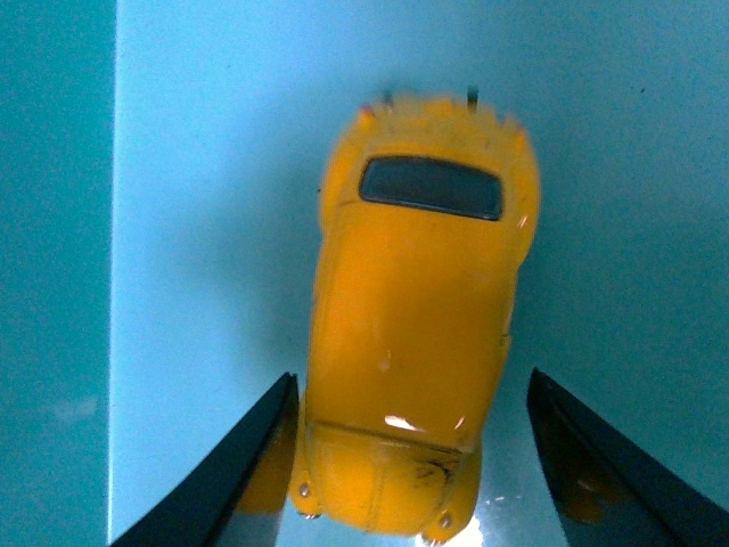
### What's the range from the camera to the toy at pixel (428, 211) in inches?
roughly 3.3in

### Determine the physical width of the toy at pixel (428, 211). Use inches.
roughly 1.5in

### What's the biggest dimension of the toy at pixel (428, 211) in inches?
roughly 3.7in

